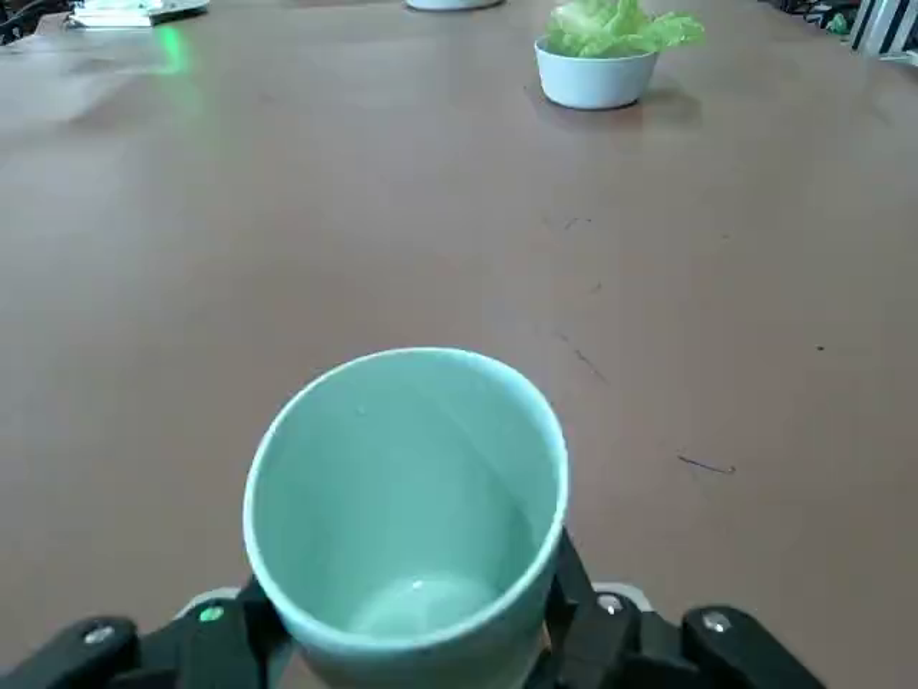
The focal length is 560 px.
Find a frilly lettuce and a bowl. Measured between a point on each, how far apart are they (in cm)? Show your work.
Frilly lettuce: at (584, 27), depth ≈ 54.3 cm
Bowl: at (575, 82), depth ≈ 50.1 cm
Difference in the image plane ≈ 7.6 cm
Depth difference = 54.3 − 50.1 = 4.2 cm
Total distance = √(difference in the image plane² + depth difference²) = √(7.6² + 4.2²) = 8.7 cm
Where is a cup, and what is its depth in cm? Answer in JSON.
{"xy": [406, 503], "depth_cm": 16.4}
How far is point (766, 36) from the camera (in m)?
0.70
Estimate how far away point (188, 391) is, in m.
0.26
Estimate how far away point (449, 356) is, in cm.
13.7
